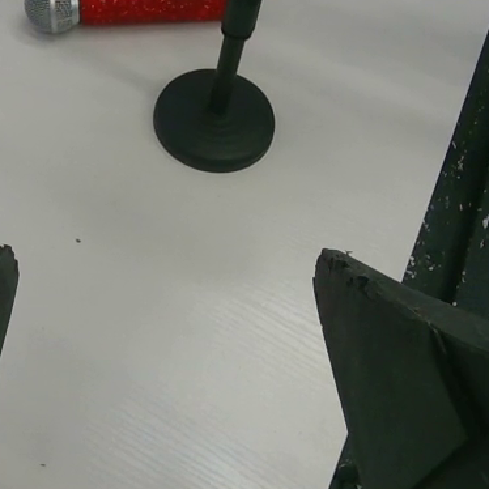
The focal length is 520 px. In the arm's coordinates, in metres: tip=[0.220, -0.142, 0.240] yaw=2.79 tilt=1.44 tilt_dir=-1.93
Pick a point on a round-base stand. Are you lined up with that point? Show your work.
Round-base stand: at (213, 120)
Spot straight below the gripper: (146, 404)
Error right in the image ≈ 0.053 m
Error up in the image ≈ 0.228 m
Image right, in the arm's axes = (cos(yaw), sin(yaw)) = (cos(2.79), sin(2.79)) = (-0.939, 0.344)
Image up, in the arm's axes = (-sin(yaw), cos(yaw)) = (-0.344, -0.939)
Move = error right × image right + error up × image up = 0.053 × (-0.939, 0.344) + 0.228 × (-0.344, -0.939) = (-0.128, -0.196) m
Goal = tip + move = (0.220, -0.142) + (-0.128, -0.196) = (0.092, -0.338) m
Distance to move = √((-0.128)² + (-0.196)²) = 0.234 m
Lined up (within 0.02 m)? 0.234 ≥ 0.02, so no
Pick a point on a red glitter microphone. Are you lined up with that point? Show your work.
Red glitter microphone: at (128, 3)
Spot straight below the gripper: (146, 404)
Error right in the image ≈ -0.026 m
Error up in the image ≈ 0.357 m
Image right, in the arm's axes = (cos(yaw), sin(yaw)) = (cos(2.79), sin(2.79)) = (-0.939, 0.344)
Image up, in the arm's axes = (-sin(yaw), cos(yaw)) = (-0.344, -0.939)
Move = error right × image right + error up × image up = -0.026 × (-0.939, 0.344) + 0.357 × (-0.344, -0.939) = (-0.098, -0.344) m
Goal = tip + move = (0.220, -0.142) + (-0.098, -0.344) = (0.122, -0.486) m
Distance to move = √((-0.098)² + (-0.344)²) = 0.358 m
Lined up (within 0.02 m)? 0.358 ≥ 0.02, so no
